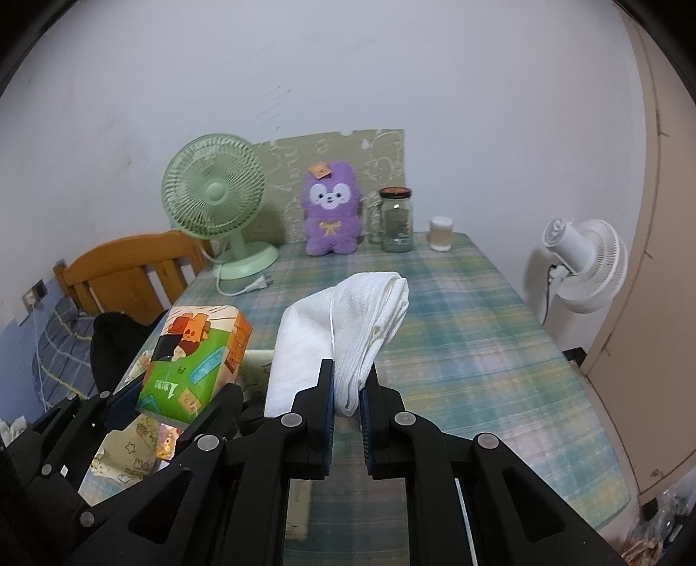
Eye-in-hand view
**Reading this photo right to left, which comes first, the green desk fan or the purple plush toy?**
the purple plush toy

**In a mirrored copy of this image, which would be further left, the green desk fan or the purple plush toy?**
the purple plush toy

